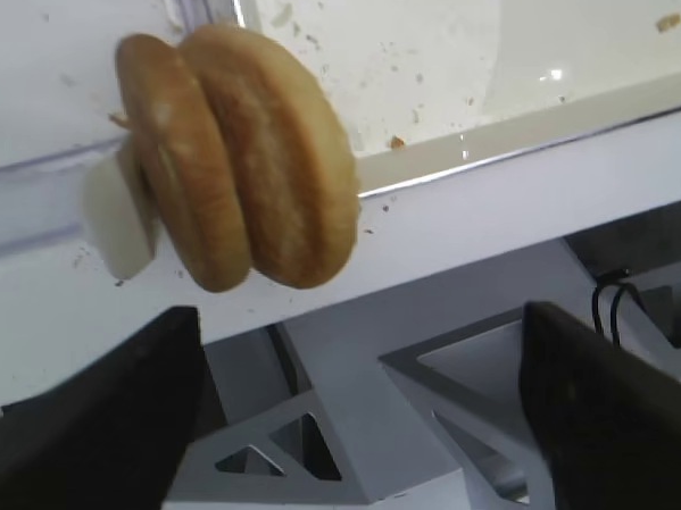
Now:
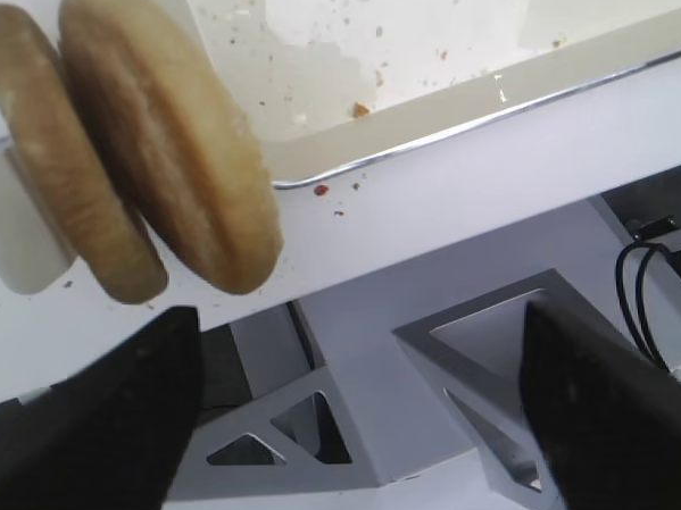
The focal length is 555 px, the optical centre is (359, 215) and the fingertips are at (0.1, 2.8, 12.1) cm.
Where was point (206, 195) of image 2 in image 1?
[308, 197]
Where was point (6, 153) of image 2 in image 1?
[117, 156]
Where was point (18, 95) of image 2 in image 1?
[174, 107]
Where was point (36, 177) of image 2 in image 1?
[182, 172]
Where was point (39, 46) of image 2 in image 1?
[190, 70]
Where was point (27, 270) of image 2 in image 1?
[124, 258]
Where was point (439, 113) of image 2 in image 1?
[466, 148]
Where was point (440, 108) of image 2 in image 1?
[467, 145]
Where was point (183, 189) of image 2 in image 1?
[284, 191]
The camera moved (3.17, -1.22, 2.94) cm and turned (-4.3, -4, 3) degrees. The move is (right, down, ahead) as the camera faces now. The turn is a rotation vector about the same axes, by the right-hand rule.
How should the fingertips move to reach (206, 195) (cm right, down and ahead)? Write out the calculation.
Match in image 1: (308, 197)
Lens distortion: small
Without the rotation = (308, 197) rotated by (4.3, 4, -3) degrees = (345, 157)
Disparity in x = 345 − 206 = 139 px
Pixels from centre = 345 − 359 = -14 px
Depth = (focal length × move right − pixels from centre × move ahead) ÷ disparity = (555 × 3.17 − (-14) × 2.94) ÷ 139 = (1759.35 − (-41.16)) ÷ 139 = 1800.51 ÷ 139 = 13.0 cm
Right of the camera = (x − centre x) × depth ÷ focal length = (206 − 359) × 13.0 ÷ 555 = -3.6 cm
Down from the camera = (y − centre y) × depth ÷ focal length = (195 − 215) × 13.0 ÷ 555 = -0.5 cm
From the fingertips = (right, down, depth) − fingertips = (-3.6, -0.5, 13.0) − (0.1, 2.8, 12.1) = (-3.7, -3.3, 0.9) cm
Between the fingers? no
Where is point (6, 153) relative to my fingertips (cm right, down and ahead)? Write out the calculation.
Match in image 1: (117, 156)
Lens distortion: small
Without the rotation = (117, 156) rotated by (4.3, 4, -3) degrees = (156, 127)
Disparity in x = 156 − 6 = 150 px
Pixels from centre = 156 − 359 = -203 px
Depth = (focal length × move right − pixels from centre × move ahead) ÷ disparity = (555 × 3.17 − (-203) × 2.94) ÷ 150 = (1759.35 − (-596.82)) ÷ 150 = 2356.17 ÷ 150 = 15.7 cm
Right of the camera = (x − centre x) × depth ÷ focal length = (6 − 359) × 15.7 ÷ 555 = -10.0 cm
Down from the camera = (y − centre y) × depth ÷ focal length = (153 − 215) × 15.7 ÷ 555 = -1.8 cm
From the fingertips = (right, down, depth) − fingertips = (-10.0, -1.8, 15.7) − (0.1, 2.8, 12.1) = (-10.1, -4.6, 3.6) cm
Between the fingers? no
